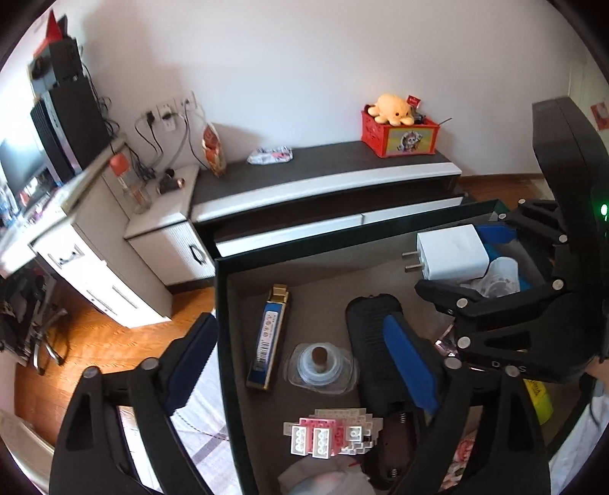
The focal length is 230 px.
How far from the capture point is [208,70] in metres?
0.681

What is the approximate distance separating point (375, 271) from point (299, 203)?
720mm

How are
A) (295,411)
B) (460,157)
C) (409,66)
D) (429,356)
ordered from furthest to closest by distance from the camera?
1. (460,157)
2. (409,66)
3. (295,411)
4. (429,356)

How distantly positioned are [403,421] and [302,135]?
1.106 metres

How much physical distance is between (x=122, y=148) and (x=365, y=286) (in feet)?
3.626

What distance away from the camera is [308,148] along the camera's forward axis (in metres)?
1.020

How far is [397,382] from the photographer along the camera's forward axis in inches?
5.01

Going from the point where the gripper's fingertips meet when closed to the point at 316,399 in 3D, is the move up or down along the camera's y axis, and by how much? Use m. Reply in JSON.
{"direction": "down", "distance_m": 0.068}

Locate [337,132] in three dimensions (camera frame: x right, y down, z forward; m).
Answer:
(0.185, -0.572, 1.021)

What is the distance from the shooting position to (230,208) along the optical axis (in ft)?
2.580

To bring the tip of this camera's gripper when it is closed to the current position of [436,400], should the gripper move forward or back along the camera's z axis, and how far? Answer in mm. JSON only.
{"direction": "back", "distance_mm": 77}

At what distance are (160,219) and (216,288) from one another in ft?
2.520

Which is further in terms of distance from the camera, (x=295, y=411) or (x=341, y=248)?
(x=341, y=248)

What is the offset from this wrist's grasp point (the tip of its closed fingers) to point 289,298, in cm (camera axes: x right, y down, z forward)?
(-0.8, 0.2, 4.7)

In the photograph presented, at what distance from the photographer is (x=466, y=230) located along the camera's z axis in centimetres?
14.6

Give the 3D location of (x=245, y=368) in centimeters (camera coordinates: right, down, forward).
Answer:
(-3.6, 7.9, 14.1)

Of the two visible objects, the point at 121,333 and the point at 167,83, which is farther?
the point at 121,333

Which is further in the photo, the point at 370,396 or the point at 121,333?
the point at 121,333

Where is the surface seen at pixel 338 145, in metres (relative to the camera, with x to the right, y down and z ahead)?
(0.185, -0.500, 1.024)

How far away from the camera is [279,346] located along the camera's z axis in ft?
0.519

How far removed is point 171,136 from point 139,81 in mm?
316

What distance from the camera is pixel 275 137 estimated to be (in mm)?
983

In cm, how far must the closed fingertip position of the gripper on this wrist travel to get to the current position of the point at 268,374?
5.0

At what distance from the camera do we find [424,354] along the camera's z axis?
2.85 inches

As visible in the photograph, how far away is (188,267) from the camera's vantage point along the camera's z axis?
93.6cm

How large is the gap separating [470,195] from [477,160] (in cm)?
29.7

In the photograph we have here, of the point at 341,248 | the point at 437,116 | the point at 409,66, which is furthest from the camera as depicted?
the point at 437,116
